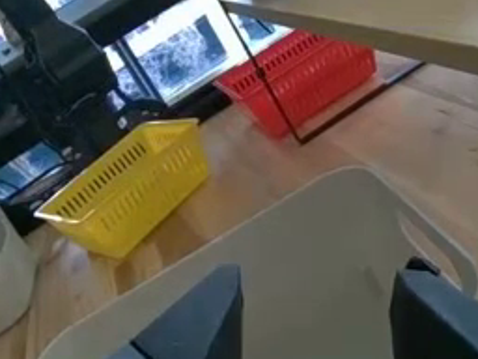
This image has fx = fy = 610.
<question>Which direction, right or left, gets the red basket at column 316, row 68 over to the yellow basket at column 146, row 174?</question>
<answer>left</answer>
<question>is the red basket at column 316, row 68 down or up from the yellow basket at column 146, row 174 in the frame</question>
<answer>up</answer>
